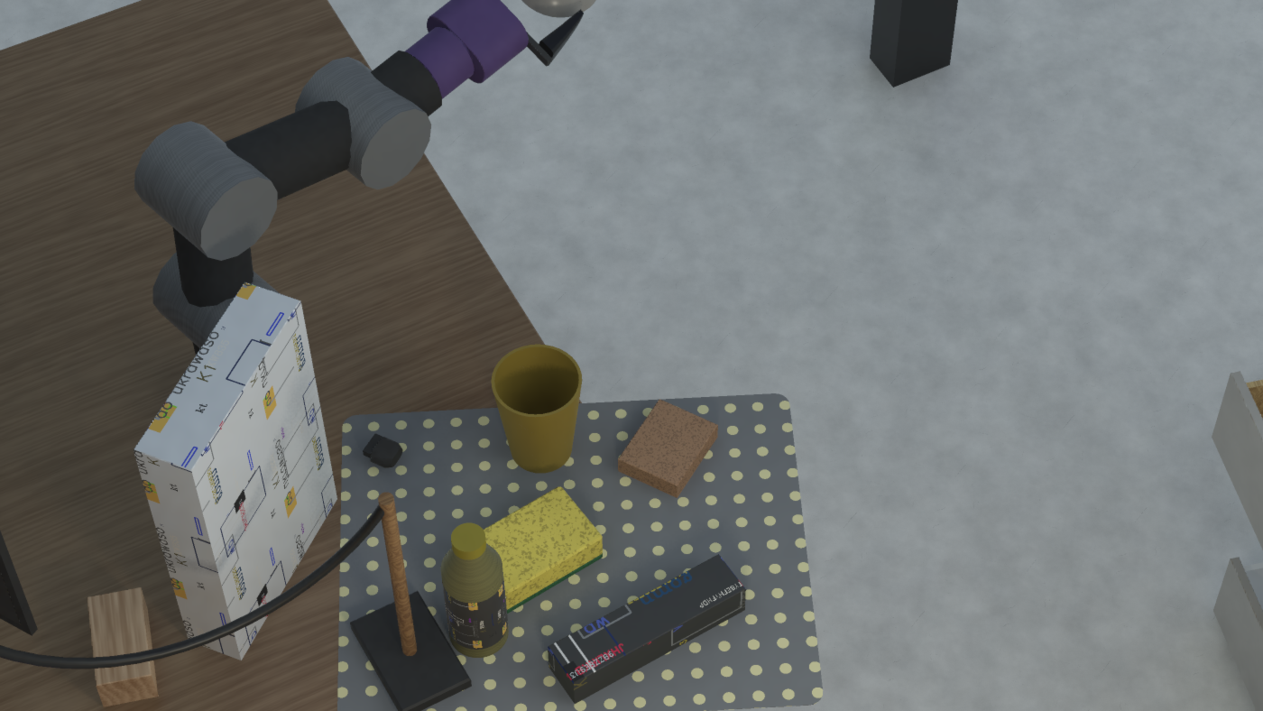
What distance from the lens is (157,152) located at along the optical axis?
2.21 m

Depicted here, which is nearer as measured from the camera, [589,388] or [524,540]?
[524,540]

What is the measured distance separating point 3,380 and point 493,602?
0.59 meters

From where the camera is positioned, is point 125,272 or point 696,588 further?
point 125,272

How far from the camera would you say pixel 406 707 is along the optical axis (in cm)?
224.9

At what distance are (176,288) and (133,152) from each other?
403 millimetres

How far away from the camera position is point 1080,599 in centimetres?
336.4

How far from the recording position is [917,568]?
3396mm

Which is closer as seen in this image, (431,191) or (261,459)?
(261,459)

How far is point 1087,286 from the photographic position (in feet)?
12.10

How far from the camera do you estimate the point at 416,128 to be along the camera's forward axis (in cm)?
232.0

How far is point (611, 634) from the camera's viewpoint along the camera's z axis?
2266 mm

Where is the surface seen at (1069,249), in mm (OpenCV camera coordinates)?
(647, -156, 3731)

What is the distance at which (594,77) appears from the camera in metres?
3.95

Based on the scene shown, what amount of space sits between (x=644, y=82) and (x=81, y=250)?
59.29 inches

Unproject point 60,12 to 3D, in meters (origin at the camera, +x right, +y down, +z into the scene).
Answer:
(-0.915, -0.551, 4.054)

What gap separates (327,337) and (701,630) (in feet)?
1.66
